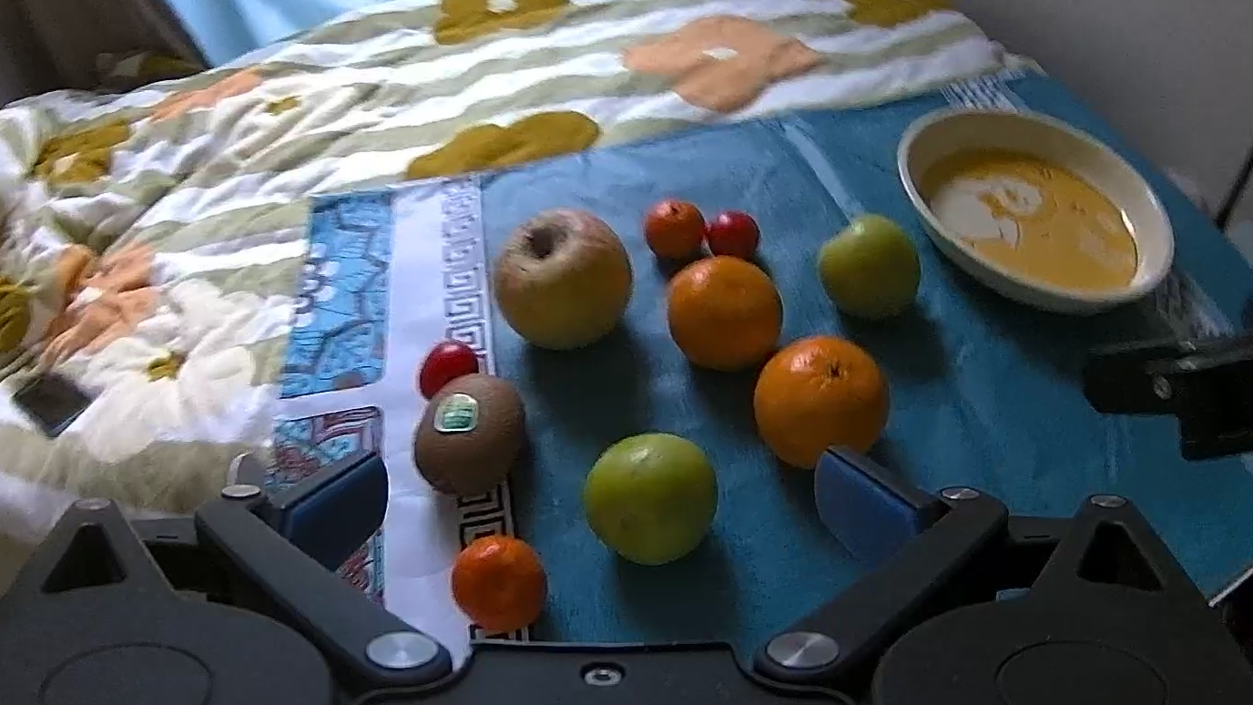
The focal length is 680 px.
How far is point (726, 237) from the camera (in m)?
0.382
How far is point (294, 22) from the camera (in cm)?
146.9
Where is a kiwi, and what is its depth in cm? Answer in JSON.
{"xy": [470, 433], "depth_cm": 28.7}
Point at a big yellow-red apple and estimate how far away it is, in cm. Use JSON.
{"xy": [563, 277], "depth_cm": 32.3}
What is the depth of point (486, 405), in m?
0.299
